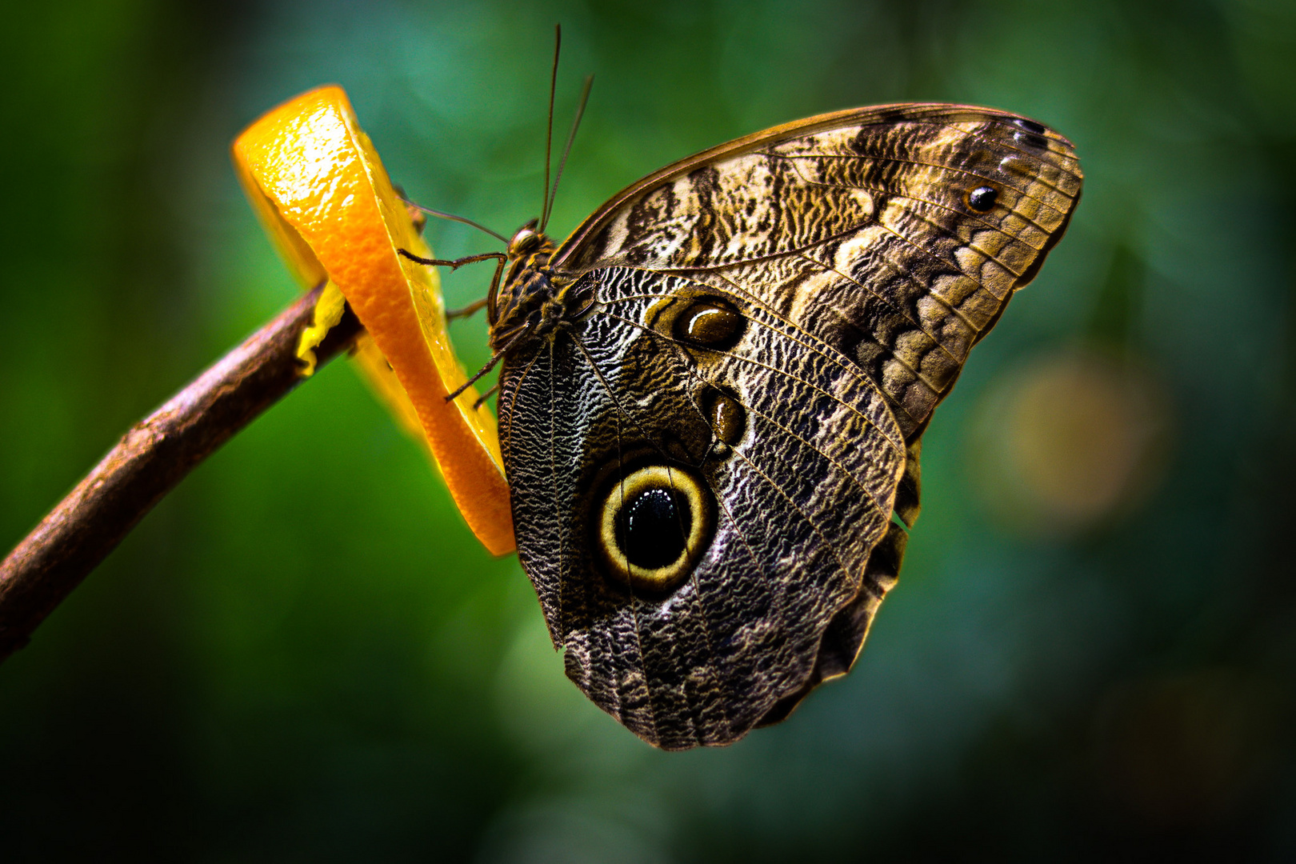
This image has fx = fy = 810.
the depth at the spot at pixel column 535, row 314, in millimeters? About 110 mm from the camera.
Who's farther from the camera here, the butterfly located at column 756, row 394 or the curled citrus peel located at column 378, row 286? The butterfly, I'd say.
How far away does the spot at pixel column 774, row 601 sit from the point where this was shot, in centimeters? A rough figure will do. Around 11 cm.
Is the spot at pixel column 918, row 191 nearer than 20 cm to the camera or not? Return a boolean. true
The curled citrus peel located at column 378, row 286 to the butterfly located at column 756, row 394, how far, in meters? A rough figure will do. About 0.05 m.
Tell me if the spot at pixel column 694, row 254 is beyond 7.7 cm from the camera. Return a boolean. true
